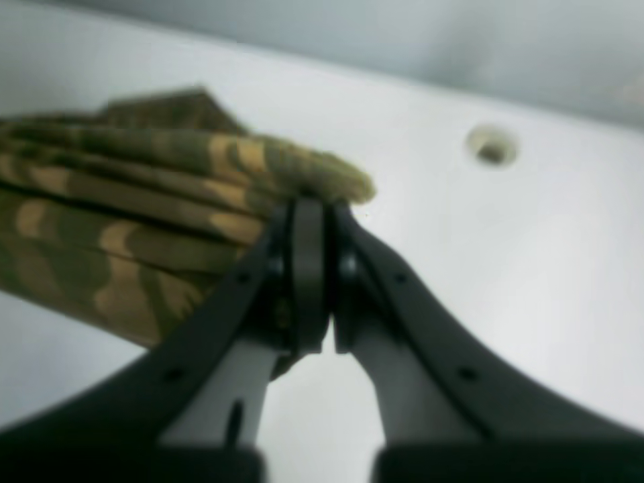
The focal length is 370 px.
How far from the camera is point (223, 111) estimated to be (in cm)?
44.1

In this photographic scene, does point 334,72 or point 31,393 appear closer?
point 31,393

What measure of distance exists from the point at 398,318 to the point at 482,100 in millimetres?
478

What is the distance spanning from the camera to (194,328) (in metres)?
0.07

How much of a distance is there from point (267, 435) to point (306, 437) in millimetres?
34

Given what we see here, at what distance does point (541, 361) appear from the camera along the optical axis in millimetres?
348

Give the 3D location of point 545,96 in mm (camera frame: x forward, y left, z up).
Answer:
(483, -296, 191)

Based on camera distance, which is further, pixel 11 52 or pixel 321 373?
pixel 11 52

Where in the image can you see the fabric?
(96, 189)

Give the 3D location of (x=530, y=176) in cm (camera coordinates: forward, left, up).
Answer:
(42.5, -24.3, 7.5)

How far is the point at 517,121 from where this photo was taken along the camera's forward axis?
455 millimetres

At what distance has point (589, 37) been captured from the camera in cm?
40.8

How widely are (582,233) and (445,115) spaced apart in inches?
8.10

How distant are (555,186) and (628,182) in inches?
3.60

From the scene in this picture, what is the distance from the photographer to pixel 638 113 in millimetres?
464

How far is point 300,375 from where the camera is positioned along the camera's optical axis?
33.7cm

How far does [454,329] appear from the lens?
68mm
